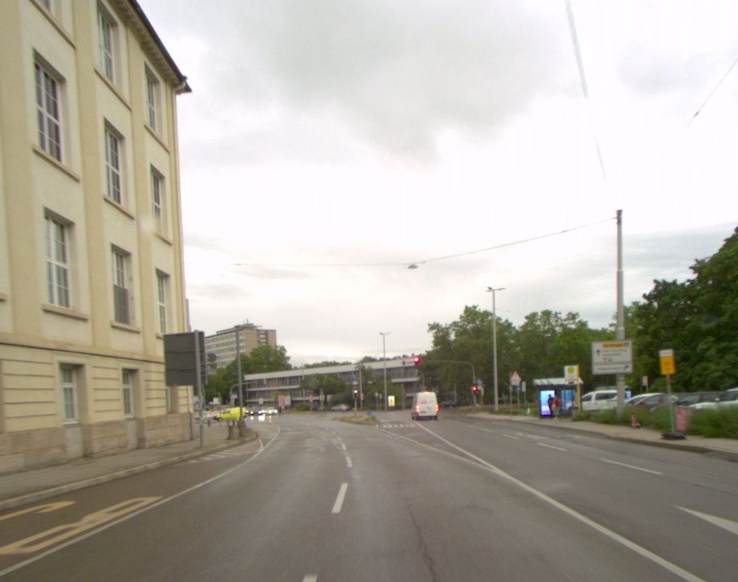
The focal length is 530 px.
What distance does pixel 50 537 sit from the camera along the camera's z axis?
726 cm

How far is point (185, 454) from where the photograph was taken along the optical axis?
1909 cm

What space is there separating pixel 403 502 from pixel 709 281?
193ft

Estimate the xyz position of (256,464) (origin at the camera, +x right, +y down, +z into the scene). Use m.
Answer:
(-3.56, 5.48, 16.11)

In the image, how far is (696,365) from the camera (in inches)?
2080

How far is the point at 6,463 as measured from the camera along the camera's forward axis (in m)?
13.2

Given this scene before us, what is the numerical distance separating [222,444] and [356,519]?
17.8 meters

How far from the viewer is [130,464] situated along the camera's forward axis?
1610 centimetres

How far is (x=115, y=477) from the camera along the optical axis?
13154 millimetres

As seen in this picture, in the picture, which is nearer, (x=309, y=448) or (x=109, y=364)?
(x=109, y=364)

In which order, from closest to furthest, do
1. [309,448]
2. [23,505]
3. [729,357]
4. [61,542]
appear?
[61,542], [23,505], [309,448], [729,357]

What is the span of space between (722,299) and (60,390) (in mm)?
57715

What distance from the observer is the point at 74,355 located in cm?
1722

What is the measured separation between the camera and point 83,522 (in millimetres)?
8234

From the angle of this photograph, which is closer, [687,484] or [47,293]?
[687,484]

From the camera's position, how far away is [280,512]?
8336 millimetres

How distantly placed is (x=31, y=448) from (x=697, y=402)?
23.3m

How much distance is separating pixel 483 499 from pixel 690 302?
56.5 meters

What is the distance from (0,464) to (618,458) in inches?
640

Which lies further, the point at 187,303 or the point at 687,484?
the point at 187,303

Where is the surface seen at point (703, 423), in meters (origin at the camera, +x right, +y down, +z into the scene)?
(11.80, 4.67, 18.13)

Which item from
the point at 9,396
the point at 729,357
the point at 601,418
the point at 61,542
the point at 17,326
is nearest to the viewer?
the point at 61,542

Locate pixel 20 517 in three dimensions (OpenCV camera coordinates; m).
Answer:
(-6.29, 4.06, 8.98)
